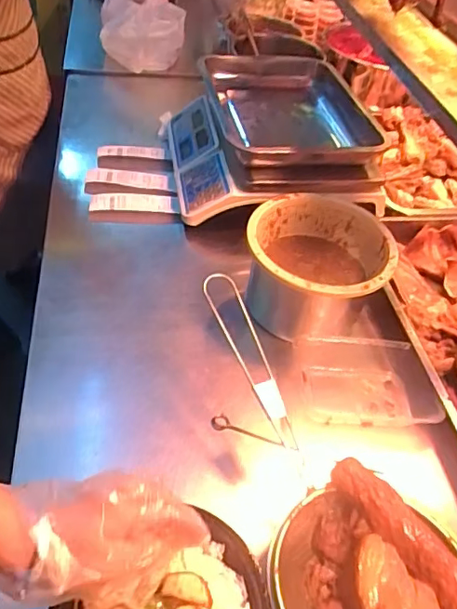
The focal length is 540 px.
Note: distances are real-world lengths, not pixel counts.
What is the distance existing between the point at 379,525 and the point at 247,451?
158mm

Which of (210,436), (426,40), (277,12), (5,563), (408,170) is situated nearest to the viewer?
(5,563)

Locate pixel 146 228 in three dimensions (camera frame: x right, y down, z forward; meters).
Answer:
(-0.139, -0.130, 0.903)

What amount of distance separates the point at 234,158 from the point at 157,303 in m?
0.27

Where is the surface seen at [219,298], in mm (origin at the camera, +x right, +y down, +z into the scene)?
(-14, -9, 775)

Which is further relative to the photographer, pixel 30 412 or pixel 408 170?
pixel 408 170

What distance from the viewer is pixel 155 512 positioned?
385 millimetres

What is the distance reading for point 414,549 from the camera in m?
0.49

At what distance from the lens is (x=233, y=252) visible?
2.821ft

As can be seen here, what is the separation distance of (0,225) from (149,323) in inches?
31.77

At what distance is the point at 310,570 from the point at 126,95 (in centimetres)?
110.7

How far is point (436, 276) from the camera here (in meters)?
0.85

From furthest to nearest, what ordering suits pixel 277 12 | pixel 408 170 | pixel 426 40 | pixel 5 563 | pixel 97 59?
pixel 277 12 → pixel 97 59 → pixel 408 170 → pixel 426 40 → pixel 5 563

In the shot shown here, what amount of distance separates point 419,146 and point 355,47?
1.167 feet

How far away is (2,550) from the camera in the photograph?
33.1cm

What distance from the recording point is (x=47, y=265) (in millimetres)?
797

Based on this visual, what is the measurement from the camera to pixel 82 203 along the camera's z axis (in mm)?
914

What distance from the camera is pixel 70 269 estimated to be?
80.3cm

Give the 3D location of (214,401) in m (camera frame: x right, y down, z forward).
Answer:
(-0.017, 0.115, 0.644)

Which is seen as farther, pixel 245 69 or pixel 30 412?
pixel 245 69

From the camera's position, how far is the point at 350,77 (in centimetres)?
117.2

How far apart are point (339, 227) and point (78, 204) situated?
44.2 centimetres

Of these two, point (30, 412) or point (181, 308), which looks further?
point (181, 308)
